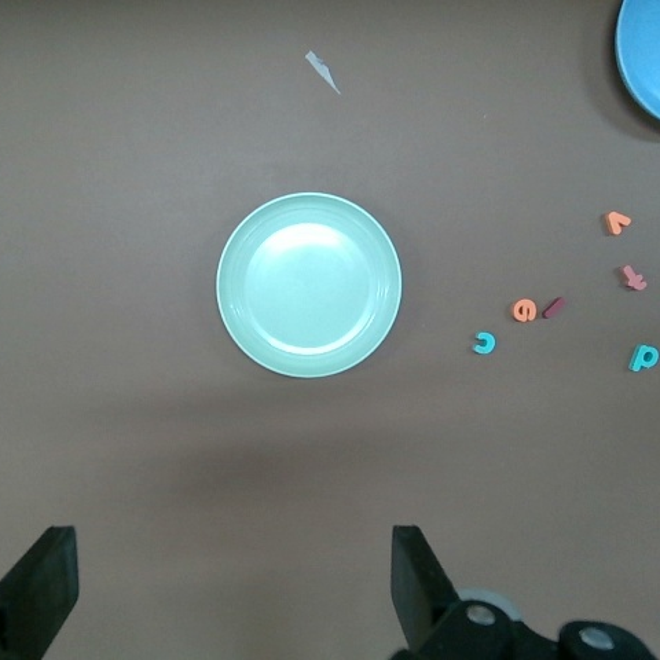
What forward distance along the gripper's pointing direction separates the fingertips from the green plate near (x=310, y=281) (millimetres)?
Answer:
430
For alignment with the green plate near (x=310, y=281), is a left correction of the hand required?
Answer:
No.
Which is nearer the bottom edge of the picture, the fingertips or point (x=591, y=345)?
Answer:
The fingertips.
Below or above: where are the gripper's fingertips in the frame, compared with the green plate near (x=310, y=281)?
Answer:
Below.
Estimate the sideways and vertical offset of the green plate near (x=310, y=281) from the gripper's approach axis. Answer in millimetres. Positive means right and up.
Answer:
(54, 85)
